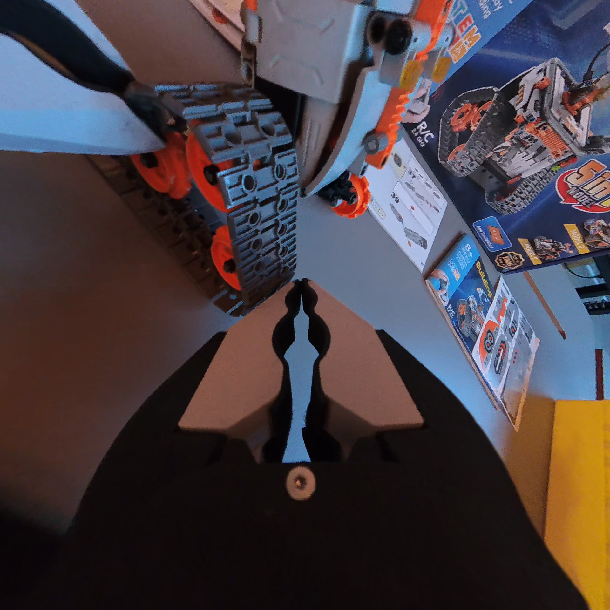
**nearer the camera? the spot at pixel (x=184, y=74) or the spot at pixel (x=427, y=29)
Answer in JSON.**
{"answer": "spot at pixel (x=427, y=29)"}

**Let me know whether the spot at pixel (x=170, y=305) is farther from the camera than 0.06 meters. Answer in JSON.**
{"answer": true}

**Find the distance between the spot at pixel (x=184, y=74) and the spot at pixel (x=490, y=10). Report lengths in m. Answer in JSON.**
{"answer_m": 0.254}

**Camera distance of the spot at pixel (x=490, y=10)? Report lengths in m. Answer in JSON.**
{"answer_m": 0.212}

**Taking depth into account, what's the distance between the spot at pixel (x=427, y=29) and the spot at pixel (x=210, y=257)? Report lengths in m. Answer in JSON.**
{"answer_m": 0.132}

**Compute the depth of the spot at pixel (x=210, y=257) in camera coordinates. Report lengths in m. Answer in JSON.**
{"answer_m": 0.151}

